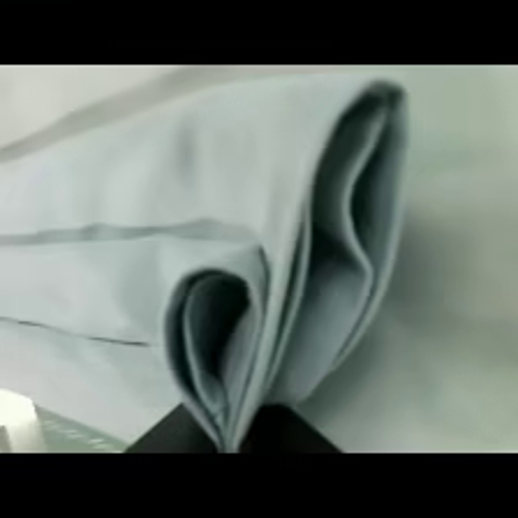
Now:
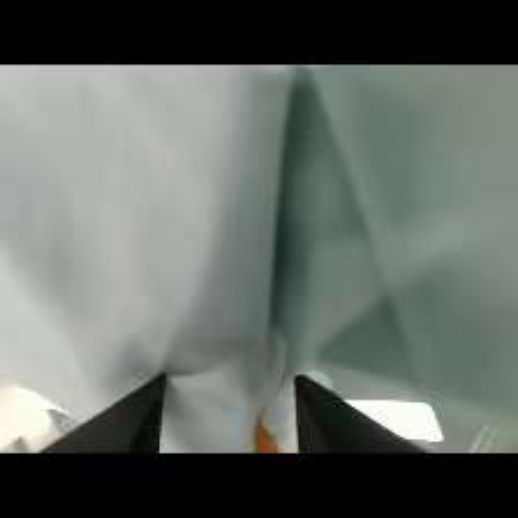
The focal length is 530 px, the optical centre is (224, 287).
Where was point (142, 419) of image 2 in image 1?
on the gripper
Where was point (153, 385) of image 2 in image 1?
on the gripper
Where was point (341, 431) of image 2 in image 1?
on the gripper
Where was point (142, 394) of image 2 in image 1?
on the gripper
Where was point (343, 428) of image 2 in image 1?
on the gripper
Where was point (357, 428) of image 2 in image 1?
on the gripper
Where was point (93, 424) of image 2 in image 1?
on the gripper
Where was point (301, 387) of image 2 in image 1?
on the gripper
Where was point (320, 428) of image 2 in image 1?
on the gripper
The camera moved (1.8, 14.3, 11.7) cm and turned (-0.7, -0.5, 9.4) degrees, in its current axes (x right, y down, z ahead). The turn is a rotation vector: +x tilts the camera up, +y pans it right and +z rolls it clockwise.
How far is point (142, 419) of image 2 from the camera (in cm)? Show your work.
Match in image 1: it moves with the camera, so can't triangulate
Depth by eye ≈ 15.4 cm
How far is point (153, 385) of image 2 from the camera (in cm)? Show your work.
Match in image 1: it moves with the camera, so can't triangulate
Depth by eye ≈ 18.2 cm
